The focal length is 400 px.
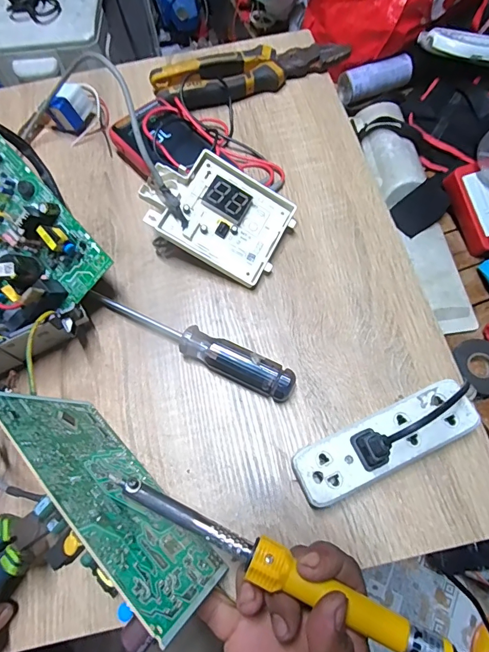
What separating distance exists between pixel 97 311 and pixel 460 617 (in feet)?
3.369

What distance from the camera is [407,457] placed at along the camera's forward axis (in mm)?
300

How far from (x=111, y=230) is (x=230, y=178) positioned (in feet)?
0.443

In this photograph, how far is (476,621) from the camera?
874 mm

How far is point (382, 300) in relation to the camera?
0.375m

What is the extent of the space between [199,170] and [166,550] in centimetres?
31.8

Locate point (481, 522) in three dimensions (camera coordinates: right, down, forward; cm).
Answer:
(17.8, 14.7, 30.2)

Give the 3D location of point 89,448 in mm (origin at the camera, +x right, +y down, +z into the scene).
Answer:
(-109, 87, 284)

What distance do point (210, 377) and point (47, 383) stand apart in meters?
0.147

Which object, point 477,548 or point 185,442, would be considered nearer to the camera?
point 185,442

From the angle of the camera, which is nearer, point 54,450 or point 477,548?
point 54,450

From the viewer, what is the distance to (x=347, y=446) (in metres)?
0.305

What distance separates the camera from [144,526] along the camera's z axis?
257mm

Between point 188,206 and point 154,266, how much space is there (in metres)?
0.069

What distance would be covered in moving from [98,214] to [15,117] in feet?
0.674

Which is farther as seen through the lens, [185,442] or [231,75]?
[231,75]

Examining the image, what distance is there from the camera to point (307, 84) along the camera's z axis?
1.584 feet

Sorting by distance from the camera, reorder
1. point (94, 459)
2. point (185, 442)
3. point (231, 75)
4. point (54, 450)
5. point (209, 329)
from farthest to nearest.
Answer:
point (231, 75), point (209, 329), point (185, 442), point (94, 459), point (54, 450)

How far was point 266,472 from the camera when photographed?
32.4 centimetres

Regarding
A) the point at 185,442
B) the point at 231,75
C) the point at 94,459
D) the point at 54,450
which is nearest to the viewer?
the point at 54,450

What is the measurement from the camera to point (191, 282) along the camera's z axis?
1.280 ft

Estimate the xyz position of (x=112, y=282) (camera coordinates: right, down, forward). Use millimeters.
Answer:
(-129, -42, 396)

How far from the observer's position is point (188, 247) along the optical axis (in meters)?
0.372
